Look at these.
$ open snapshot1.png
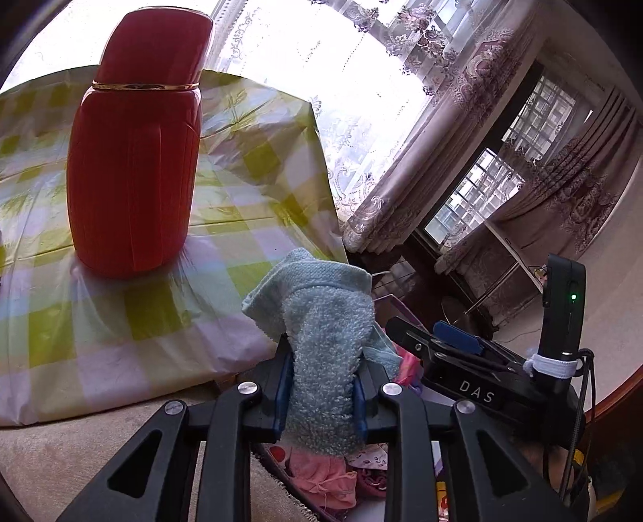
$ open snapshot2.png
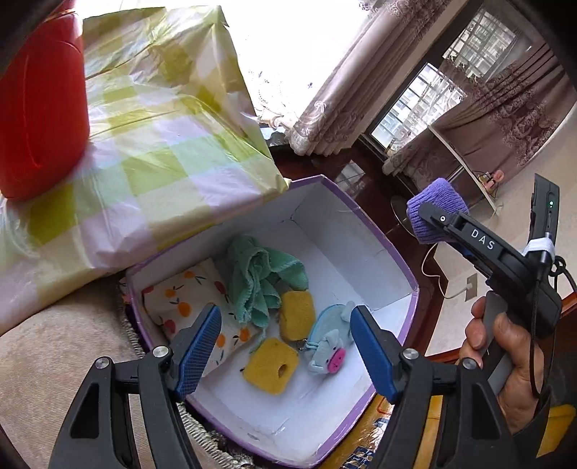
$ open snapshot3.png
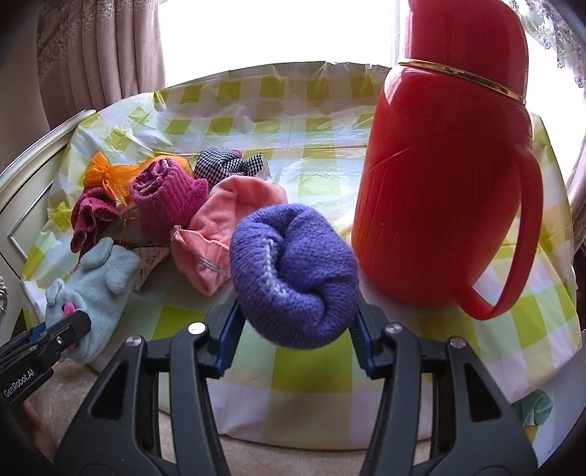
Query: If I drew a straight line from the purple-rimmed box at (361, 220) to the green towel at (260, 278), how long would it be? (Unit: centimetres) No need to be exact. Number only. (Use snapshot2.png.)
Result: 18
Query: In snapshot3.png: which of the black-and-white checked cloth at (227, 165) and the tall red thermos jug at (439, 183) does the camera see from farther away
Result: black-and-white checked cloth
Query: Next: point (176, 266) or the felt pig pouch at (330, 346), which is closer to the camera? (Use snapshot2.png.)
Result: point (176, 266)
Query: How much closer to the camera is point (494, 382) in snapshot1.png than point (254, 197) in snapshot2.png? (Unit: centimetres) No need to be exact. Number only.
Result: 12
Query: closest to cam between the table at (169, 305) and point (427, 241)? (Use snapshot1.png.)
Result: table at (169, 305)
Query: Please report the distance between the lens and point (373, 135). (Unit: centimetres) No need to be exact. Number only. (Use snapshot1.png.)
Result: 101
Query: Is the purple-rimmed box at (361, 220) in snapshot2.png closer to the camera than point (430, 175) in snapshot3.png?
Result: no
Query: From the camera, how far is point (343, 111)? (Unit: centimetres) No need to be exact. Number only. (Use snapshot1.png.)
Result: 81
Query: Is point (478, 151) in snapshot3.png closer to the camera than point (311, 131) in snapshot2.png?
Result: yes
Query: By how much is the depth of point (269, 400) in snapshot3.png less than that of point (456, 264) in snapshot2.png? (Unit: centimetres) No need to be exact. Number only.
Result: 118
